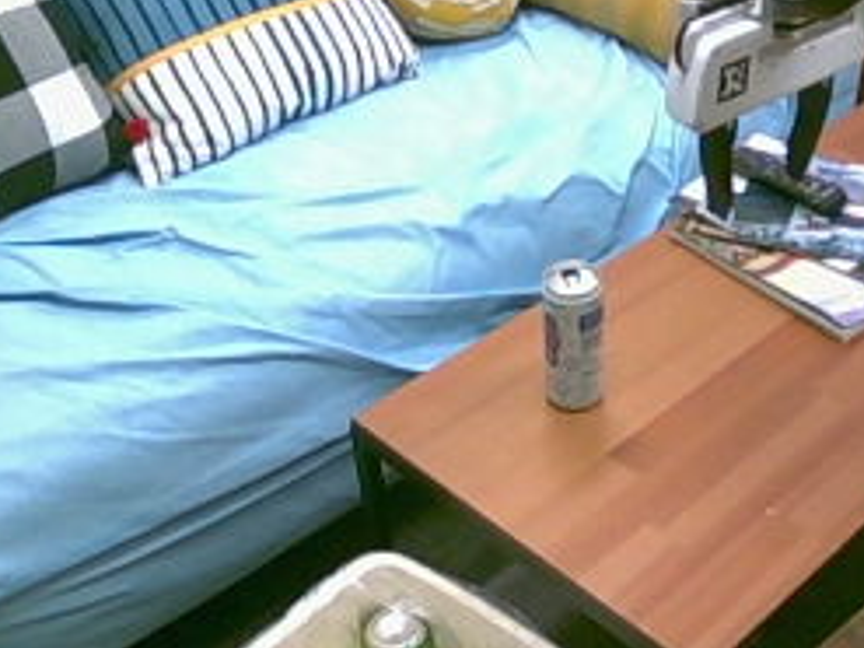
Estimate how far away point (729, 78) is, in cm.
100.4
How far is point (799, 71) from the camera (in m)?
1.057
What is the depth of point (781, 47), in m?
1.033
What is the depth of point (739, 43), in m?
0.993
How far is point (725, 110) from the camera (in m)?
1.018
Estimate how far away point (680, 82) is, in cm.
99.7
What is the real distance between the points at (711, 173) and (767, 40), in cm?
12.1
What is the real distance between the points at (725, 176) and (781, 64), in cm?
9.6
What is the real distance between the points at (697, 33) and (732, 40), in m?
0.026
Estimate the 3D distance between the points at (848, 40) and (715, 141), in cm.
13.5
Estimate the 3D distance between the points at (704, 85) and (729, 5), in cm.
5.9
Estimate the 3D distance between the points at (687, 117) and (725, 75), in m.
0.041
